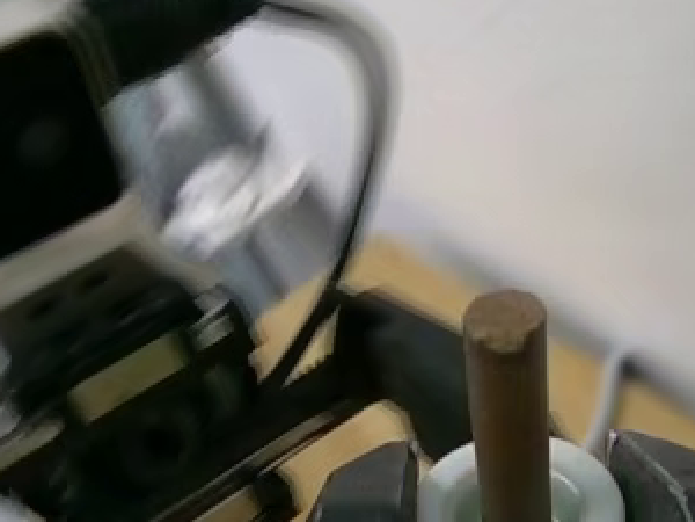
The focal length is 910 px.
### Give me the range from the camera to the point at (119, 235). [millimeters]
It's about 173 mm away.

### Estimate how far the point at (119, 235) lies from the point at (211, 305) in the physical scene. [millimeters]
Roughly 24 mm in a straight line.

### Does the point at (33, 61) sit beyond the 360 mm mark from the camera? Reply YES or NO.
NO.

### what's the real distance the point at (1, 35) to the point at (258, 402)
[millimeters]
78 mm or so.

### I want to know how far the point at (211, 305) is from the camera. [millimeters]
Looks like 164 mm.

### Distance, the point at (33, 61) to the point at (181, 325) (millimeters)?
Straight line: 48 mm.

